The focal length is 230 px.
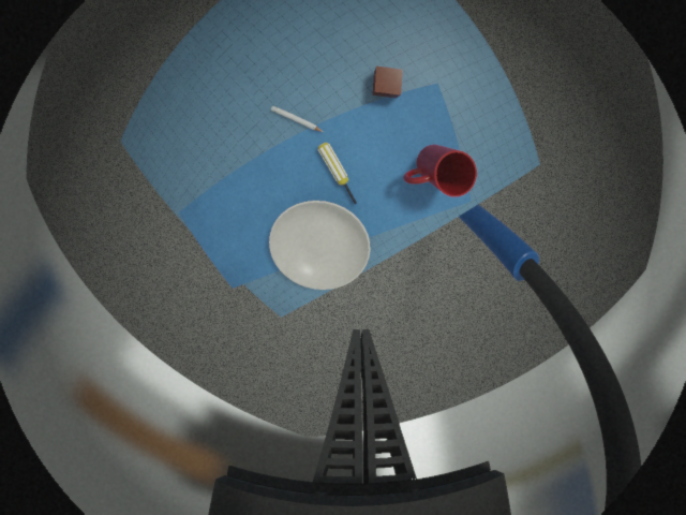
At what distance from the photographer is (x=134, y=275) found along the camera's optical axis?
5.920ft

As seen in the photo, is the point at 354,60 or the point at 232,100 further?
the point at 232,100

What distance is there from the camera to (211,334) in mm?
2197

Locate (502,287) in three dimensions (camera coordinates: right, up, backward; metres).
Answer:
(1.448, -0.268, -1.698)

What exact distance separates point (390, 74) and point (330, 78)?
98mm

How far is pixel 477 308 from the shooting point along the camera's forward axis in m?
1.838

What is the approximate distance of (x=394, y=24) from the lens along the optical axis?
222 mm

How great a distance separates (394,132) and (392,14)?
0.743 feet

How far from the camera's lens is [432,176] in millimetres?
288

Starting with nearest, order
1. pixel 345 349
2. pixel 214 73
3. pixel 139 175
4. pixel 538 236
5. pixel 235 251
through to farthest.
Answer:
pixel 214 73
pixel 235 251
pixel 139 175
pixel 538 236
pixel 345 349

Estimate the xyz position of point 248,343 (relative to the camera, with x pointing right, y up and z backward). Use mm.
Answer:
(-1045, -951, -2224)

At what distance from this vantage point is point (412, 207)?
401 mm

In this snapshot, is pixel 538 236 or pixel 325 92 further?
pixel 538 236

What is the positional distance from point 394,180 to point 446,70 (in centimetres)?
22.9

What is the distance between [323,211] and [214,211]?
233 millimetres

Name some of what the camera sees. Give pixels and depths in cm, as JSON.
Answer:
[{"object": "block", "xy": [387, 82], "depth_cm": 25.7}, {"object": "screwdriver", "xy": [334, 166], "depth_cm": 34.9}, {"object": "bowl", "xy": [319, 245], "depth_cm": 44.6}, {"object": "mug", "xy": [448, 172], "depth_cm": 35.6}, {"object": "pen", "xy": [295, 118], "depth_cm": 31.5}]

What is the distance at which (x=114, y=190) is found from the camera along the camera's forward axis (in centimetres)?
127.4

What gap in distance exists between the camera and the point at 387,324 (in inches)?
76.70
